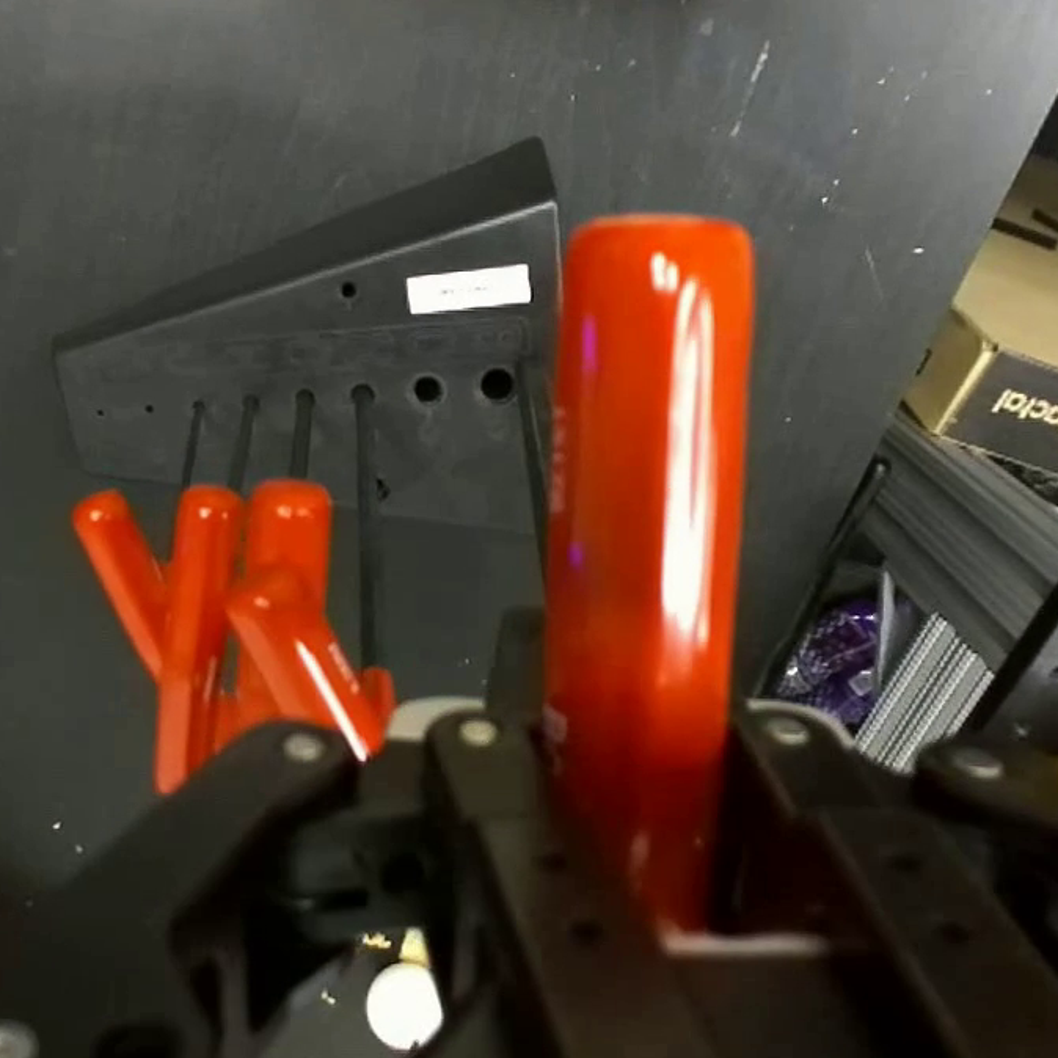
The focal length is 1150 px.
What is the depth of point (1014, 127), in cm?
42.5
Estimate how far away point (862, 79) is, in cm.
41.3
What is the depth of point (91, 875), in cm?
10.2
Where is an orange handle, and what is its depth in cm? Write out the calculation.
Position in the image: (661, 269)
Opposite edges: (548, 565), (734, 575)
Size in pixels = sqrt((734 - 548)**2 + (575 - 565)**2) = 186 px
Actual size ~ 2.1 cm
Distance = focal length * actual size / size in pixels = 1150 * 2.1 / 186 = 13.0 cm
